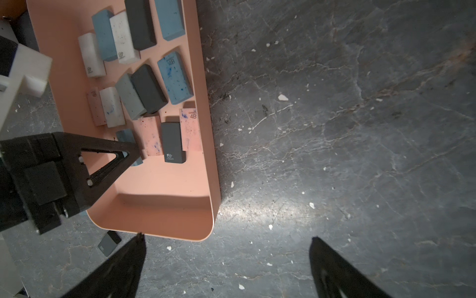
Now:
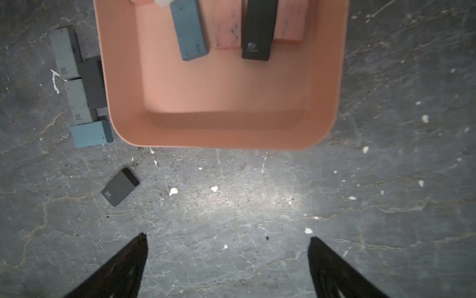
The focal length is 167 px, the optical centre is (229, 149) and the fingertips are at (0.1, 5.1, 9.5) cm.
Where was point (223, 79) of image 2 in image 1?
[159, 174]
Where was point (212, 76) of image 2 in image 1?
[151, 172]
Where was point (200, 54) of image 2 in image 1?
[139, 161]
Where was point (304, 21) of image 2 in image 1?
[200, 138]
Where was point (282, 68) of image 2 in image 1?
[196, 166]
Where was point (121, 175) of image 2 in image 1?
[107, 235]
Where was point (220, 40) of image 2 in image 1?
[149, 152]
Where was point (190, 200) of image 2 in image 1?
[155, 255]
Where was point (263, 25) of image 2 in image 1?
[173, 142]
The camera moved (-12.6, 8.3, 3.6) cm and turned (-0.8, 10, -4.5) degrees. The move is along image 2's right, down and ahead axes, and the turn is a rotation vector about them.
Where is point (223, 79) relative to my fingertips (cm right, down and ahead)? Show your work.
In image 1: (159, 174)
Lens distortion: small
Without the rotation = (159, 174) rotated by (0.8, -10, 4.5) degrees = (120, 167)
Shift in x = 120 - 223 = -103 px
Pixels from centre = 120 - 229 = -109 px
Depth = (focal length × move right - pixels from centre × move ahead) / shift = (167 × (-12.6) - (-109) × 3.6) / (-103) = (-2104.2 - (-392.4)) / (-103) = -1711.8 / (-103) = 16.6 cm
Right of the camera ≈ -0.6 cm
Down from the camera ≈ -6.4 cm
From the fingertips = (right, down, depth) - fingertips = (-0.6, -6.4, 16.6) - (0.1, 5.1, 9.5) = (-0.7, -11.5, 7.1) cm
Between the fingers? no
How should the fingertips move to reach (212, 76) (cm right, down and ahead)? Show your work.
In image 1: (151, 172)
Lens distortion: small
Without the rotation = (151, 172) rotated by (0.8, -10, 4.5) degrees = (110, 164)
Shift in x = 110 - 212 = -102 px
Pixels from centre = 110 - 229 = -119 px
Depth = (focal length × move right - pixels from centre × move ahead) / shift = (167 × (-12.6) - (-119) × 3.6) / (-102) = (-2104.2 - (-428.4)) / (-102) = -1675.8 / (-102) = 16.4 cm
Right of the camera ≈ -1.7 cm
Down from the camera ≈ -6.7 cm
From the fingertips = (right, down, depth) - fingertips = (-1.7, -6.7, 16.4) - (0.1, 5.1, 9.5) = (-1.8, -11.8, 6.9) cm
Between the fingers? no
